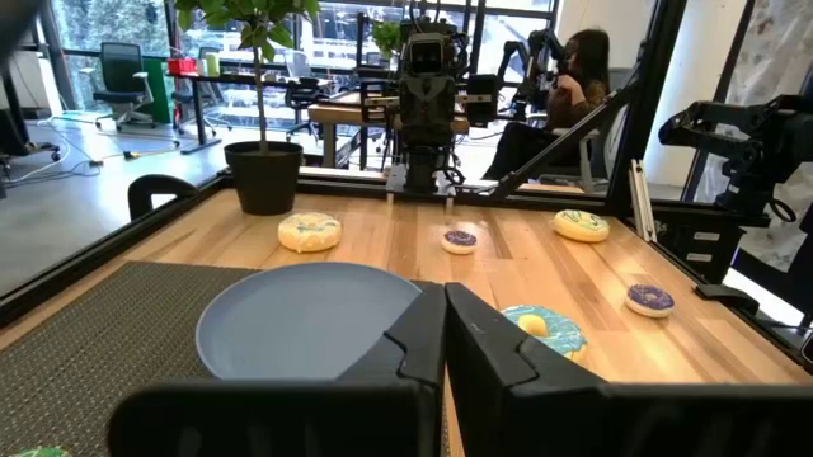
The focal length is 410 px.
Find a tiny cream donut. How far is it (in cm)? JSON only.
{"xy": [309, 232], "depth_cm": 53.3}
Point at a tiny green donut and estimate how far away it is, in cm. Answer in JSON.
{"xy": [565, 340], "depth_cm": 34.6}
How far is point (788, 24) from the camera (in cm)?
269.4
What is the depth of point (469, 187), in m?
0.778
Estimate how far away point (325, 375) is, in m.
0.319
